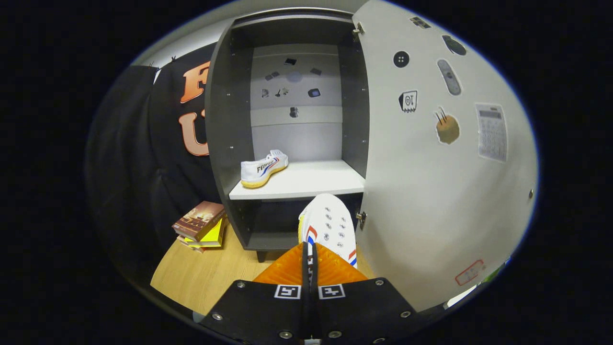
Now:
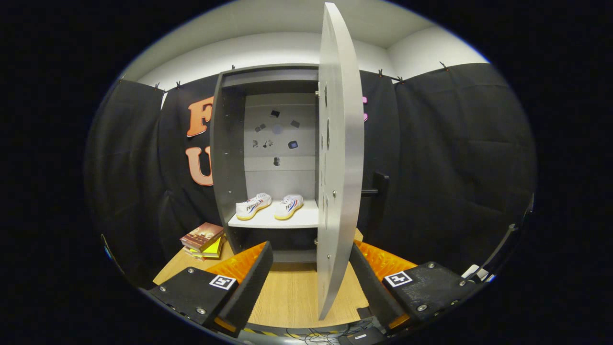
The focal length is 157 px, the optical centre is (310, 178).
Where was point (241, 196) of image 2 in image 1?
[247, 158]
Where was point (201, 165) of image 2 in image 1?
[196, 132]
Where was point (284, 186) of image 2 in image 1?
[303, 143]
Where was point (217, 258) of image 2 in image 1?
[219, 247]
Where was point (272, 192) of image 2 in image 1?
[288, 151]
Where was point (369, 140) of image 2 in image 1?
hidden
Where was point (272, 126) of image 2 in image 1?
[288, 73]
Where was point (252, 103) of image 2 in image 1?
[261, 53]
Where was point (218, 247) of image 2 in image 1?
[219, 233]
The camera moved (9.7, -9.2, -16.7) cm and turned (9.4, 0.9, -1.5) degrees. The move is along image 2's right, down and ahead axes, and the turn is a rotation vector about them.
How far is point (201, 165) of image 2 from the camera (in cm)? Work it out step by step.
Same point in image 1: (196, 132)
Lens distortion: too large to triangulate
Estimated depth ≈ 83.7 cm
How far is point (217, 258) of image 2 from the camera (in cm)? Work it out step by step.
Same point in image 1: (219, 247)
Lens distortion: too large to triangulate
Estimated depth ≈ 61.6 cm
